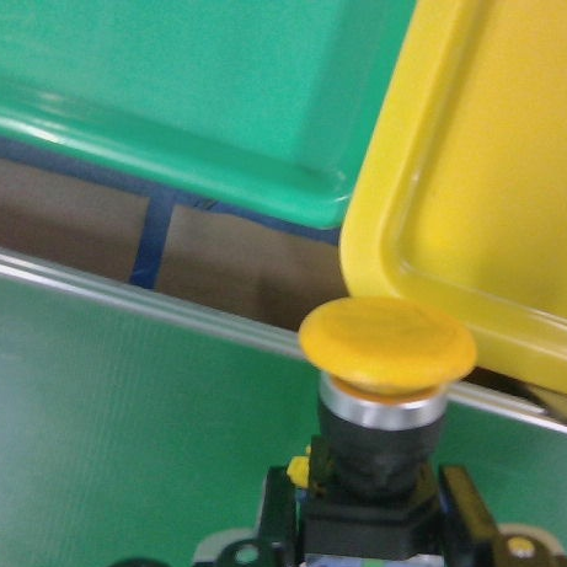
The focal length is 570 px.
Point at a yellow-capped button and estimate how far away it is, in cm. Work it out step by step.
Pixel: (388, 344)
Edge pixels: (300, 343), (475, 350)
Span in pixels = sqrt((475 - 300)^2 + (350 - 343)^2) = 175 px
Physical span ≈ 4.1 cm
Distance = focal length * physical span / span in pixels = 570 * 4.1 / 175 = 13.4 cm
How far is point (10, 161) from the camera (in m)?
0.226
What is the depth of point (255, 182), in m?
0.205
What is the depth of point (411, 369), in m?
0.124
